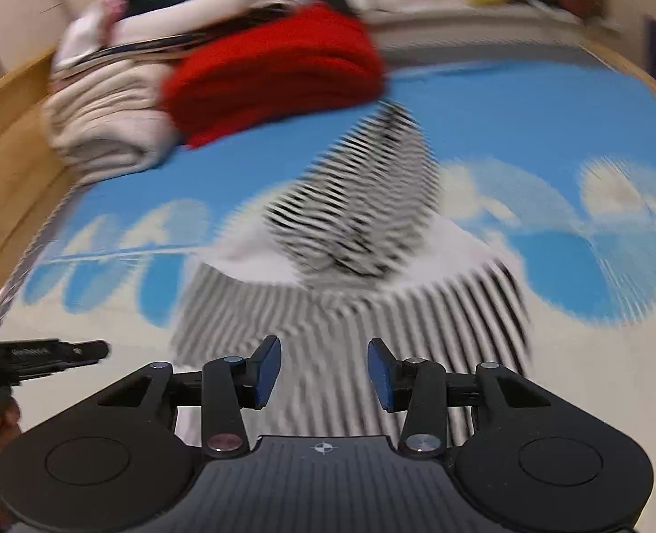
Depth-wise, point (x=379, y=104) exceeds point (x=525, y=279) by 39 cm.
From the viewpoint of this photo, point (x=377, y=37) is 102 cm away.
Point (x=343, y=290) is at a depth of 41 cm.
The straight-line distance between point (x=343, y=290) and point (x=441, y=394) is 33 cm.
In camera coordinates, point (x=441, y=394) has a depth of 8 cm.
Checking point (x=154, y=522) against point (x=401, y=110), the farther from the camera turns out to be point (x=401, y=110).
